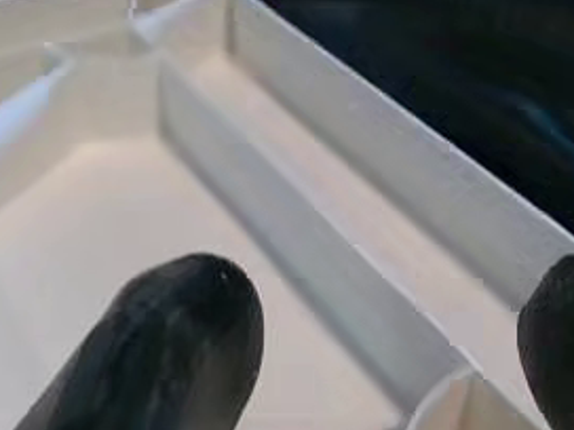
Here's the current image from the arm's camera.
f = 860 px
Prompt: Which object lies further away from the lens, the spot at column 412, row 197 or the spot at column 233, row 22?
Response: the spot at column 233, row 22

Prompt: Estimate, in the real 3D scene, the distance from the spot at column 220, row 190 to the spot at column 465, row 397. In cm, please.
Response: 12.6 cm

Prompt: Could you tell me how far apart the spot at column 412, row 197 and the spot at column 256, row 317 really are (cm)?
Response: 16.5 cm

